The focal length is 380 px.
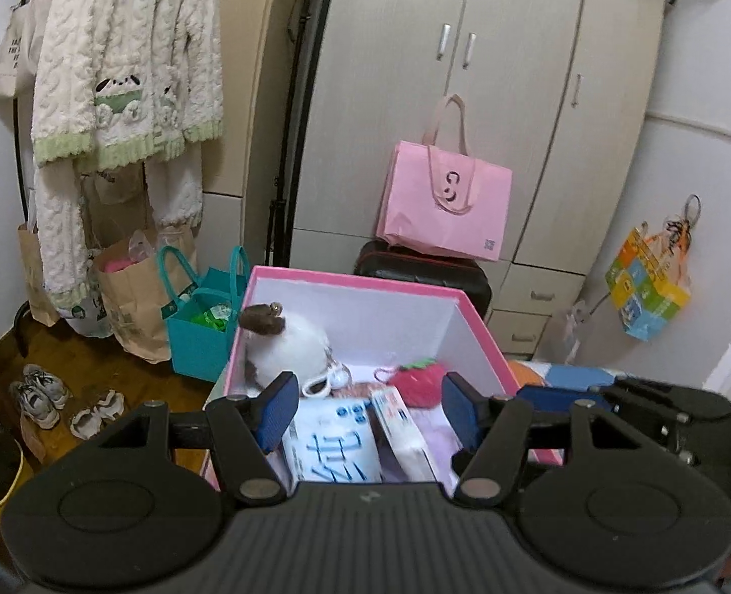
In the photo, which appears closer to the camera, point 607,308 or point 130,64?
point 130,64

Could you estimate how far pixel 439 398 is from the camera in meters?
0.353

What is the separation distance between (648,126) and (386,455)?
1.339 meters

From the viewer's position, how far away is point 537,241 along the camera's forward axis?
1.120 m

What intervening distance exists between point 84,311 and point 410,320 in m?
1.039

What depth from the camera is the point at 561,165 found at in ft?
3.218

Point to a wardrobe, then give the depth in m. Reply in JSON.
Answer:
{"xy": [514, 90], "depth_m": 0.859}

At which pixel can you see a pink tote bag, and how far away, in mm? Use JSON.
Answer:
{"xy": [443, 202], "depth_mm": 912}

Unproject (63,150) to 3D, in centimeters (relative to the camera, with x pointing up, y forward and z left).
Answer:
(25.5, 46.3, 53.2)

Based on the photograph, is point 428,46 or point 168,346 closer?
point 428,46

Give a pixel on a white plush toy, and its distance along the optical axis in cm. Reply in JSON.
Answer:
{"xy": [289, 348], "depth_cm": 29.4}

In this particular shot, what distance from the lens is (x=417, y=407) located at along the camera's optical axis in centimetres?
35.3

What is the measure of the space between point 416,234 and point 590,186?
640mm

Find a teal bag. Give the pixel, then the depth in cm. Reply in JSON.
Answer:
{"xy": [202, 328], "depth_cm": 85.6}

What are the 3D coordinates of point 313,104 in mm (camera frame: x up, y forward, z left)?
(493, 870, 133)

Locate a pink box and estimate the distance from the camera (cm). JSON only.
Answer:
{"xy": [363, 281], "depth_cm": 34.4}

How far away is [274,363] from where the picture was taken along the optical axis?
0.295m

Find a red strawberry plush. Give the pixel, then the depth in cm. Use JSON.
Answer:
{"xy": [418, 379], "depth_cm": 35.2}

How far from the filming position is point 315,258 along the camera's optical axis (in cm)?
110.7

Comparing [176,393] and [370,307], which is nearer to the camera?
[370,307]

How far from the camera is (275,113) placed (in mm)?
1091

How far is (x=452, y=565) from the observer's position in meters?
0.040

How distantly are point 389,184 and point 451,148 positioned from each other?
8.43 inches
